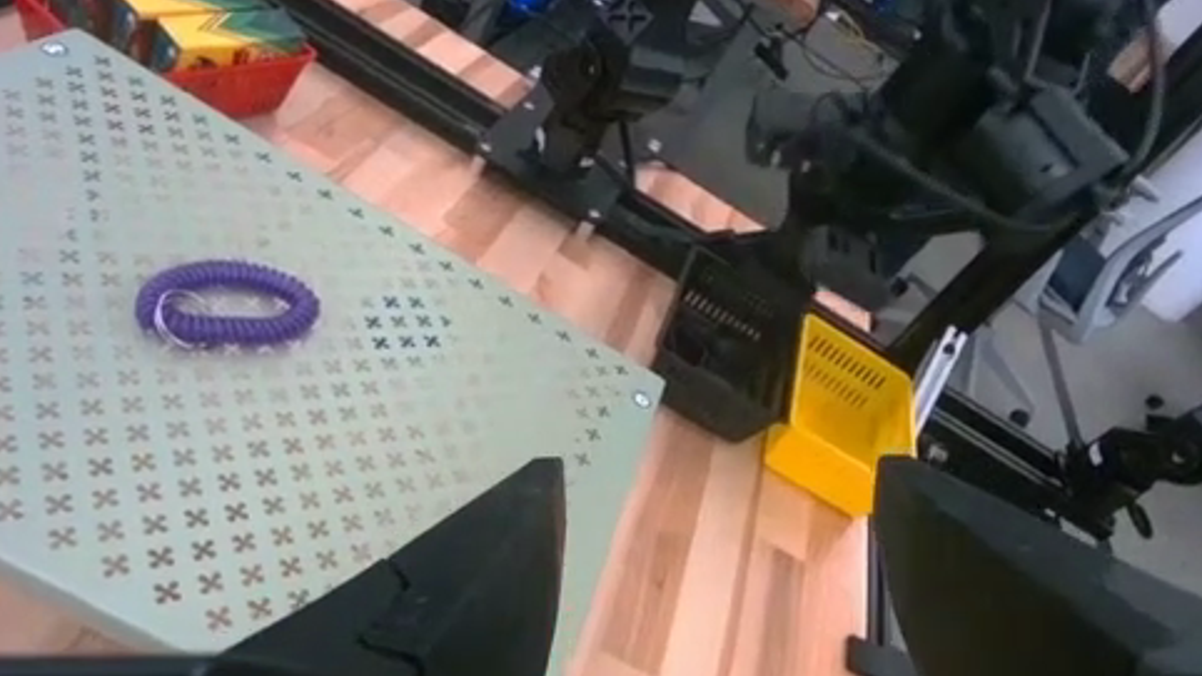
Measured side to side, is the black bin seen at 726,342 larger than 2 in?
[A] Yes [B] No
A
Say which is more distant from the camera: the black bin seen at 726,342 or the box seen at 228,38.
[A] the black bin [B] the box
A
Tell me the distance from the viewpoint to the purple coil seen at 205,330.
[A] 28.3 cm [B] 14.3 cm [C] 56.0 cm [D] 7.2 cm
A
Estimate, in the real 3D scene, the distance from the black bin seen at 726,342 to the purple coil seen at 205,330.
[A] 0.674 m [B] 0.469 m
B
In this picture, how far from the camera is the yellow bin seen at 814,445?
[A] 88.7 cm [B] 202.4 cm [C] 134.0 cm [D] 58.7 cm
D
